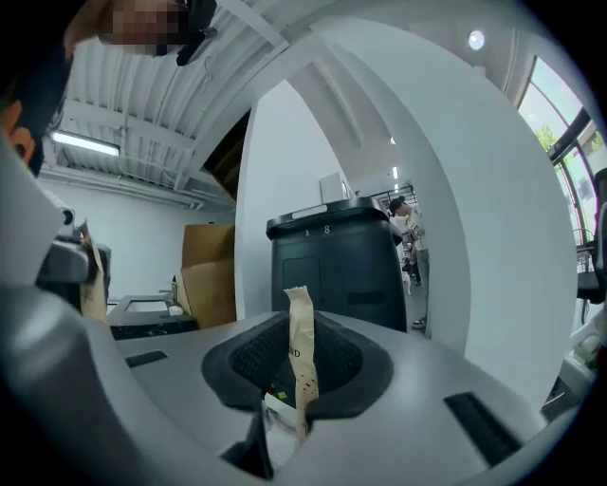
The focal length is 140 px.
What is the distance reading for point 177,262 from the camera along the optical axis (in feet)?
7.96

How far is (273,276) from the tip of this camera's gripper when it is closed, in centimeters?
53.3

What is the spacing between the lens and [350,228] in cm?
47.9

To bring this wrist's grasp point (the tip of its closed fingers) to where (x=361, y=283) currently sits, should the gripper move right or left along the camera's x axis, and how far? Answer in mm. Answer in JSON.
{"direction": "right", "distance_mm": 200}

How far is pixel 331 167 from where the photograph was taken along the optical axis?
7.510 feet

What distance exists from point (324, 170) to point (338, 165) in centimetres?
93.3

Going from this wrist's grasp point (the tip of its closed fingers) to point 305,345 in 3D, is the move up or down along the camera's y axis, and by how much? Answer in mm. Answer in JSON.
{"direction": "down", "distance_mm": 25}

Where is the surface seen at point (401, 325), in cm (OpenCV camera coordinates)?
(35.8, 30.4, 41.5)

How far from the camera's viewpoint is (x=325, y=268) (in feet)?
1.62

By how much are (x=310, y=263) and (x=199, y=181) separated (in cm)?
298.3

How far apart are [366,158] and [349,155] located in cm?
61.4

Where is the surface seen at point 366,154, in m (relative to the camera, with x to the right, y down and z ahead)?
(1.996, -2.743, 3.884)

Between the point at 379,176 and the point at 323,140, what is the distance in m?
3.40

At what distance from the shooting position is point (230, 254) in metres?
0.90

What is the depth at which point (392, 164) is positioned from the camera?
412.9 centimetres

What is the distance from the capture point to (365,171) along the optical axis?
180.47 inches

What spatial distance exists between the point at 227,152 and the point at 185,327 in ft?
6.90

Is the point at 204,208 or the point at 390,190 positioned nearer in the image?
the point at 204,208

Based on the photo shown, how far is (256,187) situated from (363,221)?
0.72 m

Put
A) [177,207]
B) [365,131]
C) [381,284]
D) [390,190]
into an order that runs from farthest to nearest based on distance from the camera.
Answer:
[390,190]
[365,131]
[177,207]
[381,284]

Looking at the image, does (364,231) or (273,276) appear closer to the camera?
(364,231)

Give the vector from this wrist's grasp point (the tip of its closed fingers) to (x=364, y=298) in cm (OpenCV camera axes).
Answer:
(20.8, 13.4, 32.2)

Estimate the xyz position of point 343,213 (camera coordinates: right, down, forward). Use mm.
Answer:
(135, -94, 459)

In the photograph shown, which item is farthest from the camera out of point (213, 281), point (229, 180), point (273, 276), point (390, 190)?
point (390, 190)

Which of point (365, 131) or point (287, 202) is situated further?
point (365, 131)

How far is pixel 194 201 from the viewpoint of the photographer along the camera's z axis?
256.3cm

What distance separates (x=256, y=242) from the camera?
817 mm
